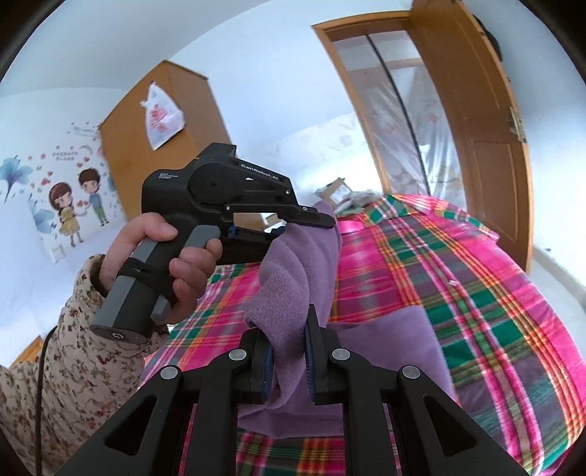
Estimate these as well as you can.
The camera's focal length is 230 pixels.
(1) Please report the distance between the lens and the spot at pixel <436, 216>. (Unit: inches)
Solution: 20.4
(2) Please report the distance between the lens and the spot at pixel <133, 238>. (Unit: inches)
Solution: 5.5
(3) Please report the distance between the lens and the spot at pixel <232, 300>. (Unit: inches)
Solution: 21.2
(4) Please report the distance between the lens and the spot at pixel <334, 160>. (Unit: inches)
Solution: 58.3
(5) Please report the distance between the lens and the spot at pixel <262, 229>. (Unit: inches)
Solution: 67.5
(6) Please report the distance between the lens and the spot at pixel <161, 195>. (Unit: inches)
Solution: 5.6
